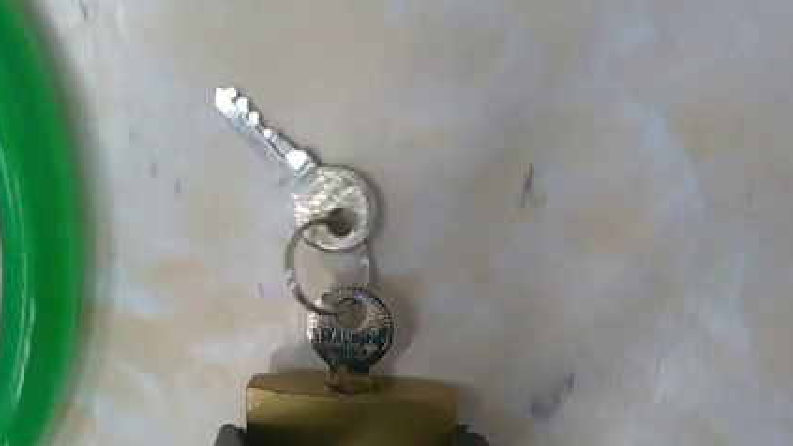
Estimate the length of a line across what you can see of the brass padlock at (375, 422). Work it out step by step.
True size ≈ 3.6 cm
Edges: (248, 416), (454, 427)
Size in pixels = √((454 − 248)² + (427 − 416)²) = 206 px
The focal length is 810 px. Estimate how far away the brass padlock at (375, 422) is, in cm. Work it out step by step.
Distance from the camera = focal length × true size ÷ size in pixels = 810 × 3.6 ÷ 206 = 14.2 cm
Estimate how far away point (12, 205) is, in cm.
13.9
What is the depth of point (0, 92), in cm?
13.4
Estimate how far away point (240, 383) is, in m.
0.15
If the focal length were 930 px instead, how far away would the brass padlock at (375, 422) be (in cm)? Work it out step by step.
Distance from the camera = focal length × true size ÷ size in pixels = 930 × 3.6 ÷ 206 = 16.3 cm
